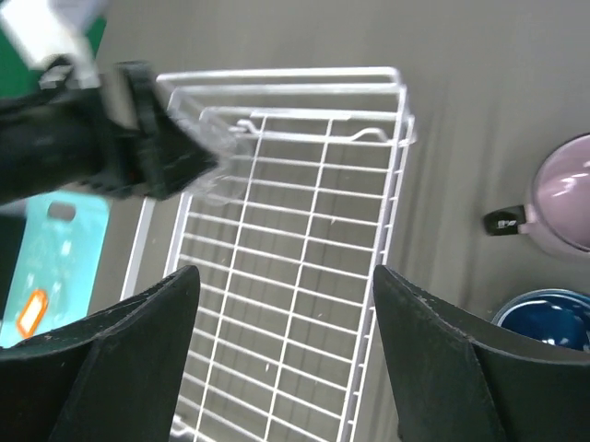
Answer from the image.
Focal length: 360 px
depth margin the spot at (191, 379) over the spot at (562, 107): 4.5 inches
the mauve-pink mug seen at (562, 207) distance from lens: 12.7 inches
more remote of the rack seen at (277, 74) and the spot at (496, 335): The rack seen at (277, 74)
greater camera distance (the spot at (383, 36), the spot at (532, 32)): The spot at (383, 36)
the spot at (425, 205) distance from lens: 14.7 inches
